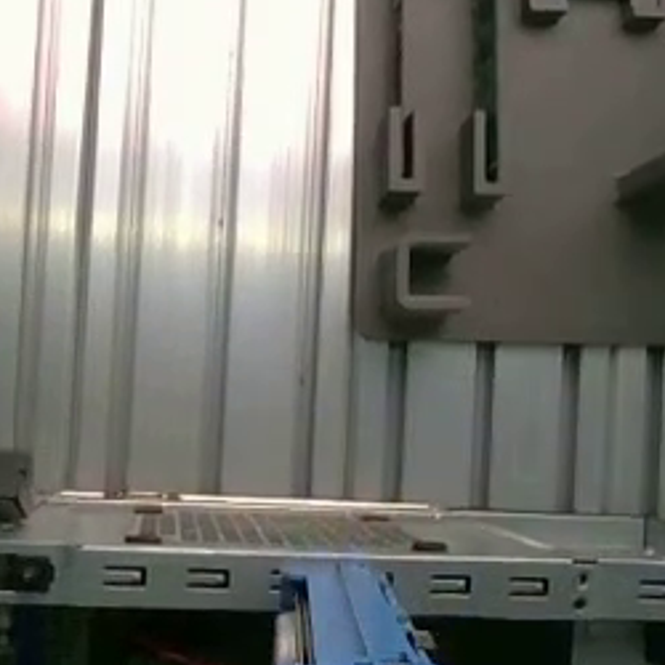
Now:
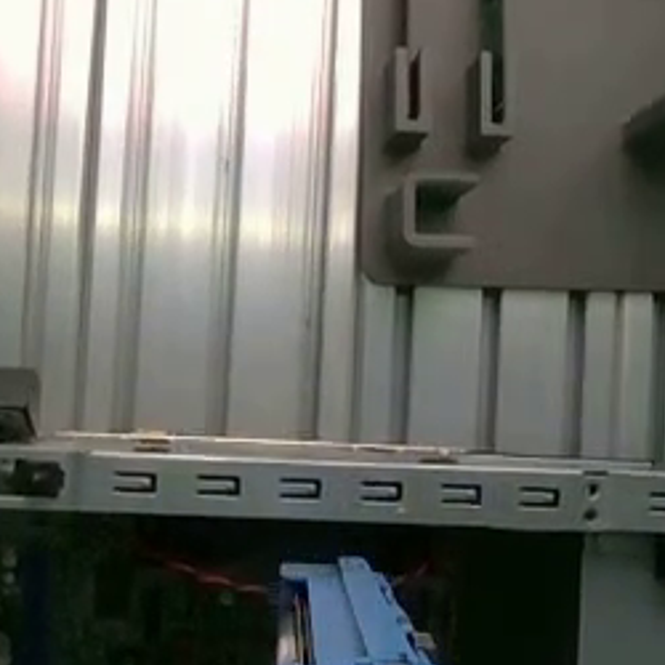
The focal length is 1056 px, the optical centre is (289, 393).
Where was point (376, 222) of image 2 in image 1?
[370, 279]
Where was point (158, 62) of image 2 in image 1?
[151, 118]
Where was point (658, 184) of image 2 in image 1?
[652, 238]
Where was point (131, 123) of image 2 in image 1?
[125, 180]
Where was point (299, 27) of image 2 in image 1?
[293, 83]
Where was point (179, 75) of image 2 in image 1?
[173, 132]
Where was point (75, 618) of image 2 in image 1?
out of view
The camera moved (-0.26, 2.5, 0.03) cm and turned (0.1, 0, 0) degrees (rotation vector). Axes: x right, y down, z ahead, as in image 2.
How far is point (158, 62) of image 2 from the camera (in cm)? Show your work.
In image 1: (151, 118)
Lens distortion: small
With the camera's turn undone = (151, 118) rotated by (-0.1, 0, 0) degrees = (151, 120)
Parallax in y = 120 − 62 = 58 px
Pixels from centre = 120 − 393 = -273 px
Depth = (focal length × move down − pixels from centre × move ahead) / parallax = (1056 × 2.5 − (-273) × 0.03) / 58 = (2640 − (-8.19)) / 58 = 2648.19 / 58 = 45.7 cm
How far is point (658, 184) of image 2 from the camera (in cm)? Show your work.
In image 1: (652, 238)
Lens distortion: small
With the camera's turn undone = (652, 238) rotated by (-0.1, 0, 0) degrees = (652, 240)
Parallax in y = 240 − 184 = 56 px
Pixels from centre = 240 − 393 = -153 px
Depth = (focal length × move down − pixels from centre × move ahead) / parallax = (1056 × 2.5 − (-153) × 0.03) / 56 = (2640 − (-4.59)) / 56 = 2644.59 / 56 = 47.2 cm
